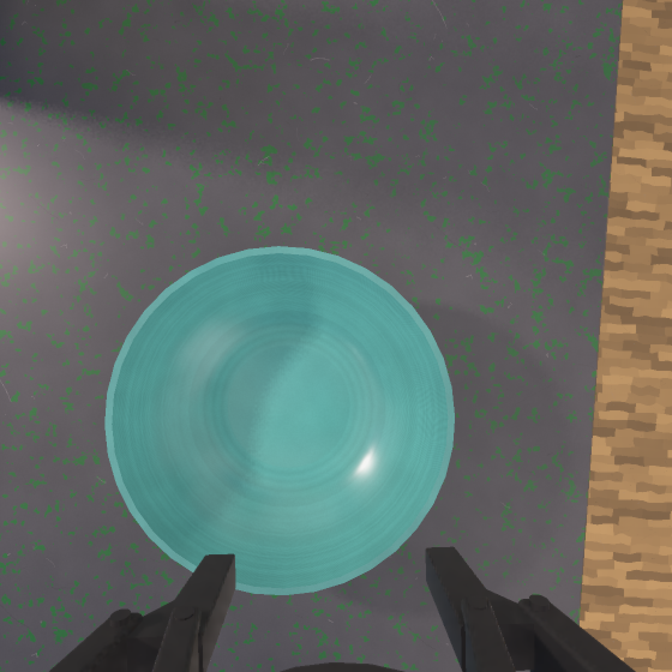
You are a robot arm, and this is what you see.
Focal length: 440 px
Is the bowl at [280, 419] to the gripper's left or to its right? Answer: left
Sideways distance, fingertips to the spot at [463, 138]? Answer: right by 72 mm
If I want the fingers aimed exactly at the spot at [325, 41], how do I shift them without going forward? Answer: left by 2 mm and up by 227 mm
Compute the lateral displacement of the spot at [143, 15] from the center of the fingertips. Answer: left by 97 mm
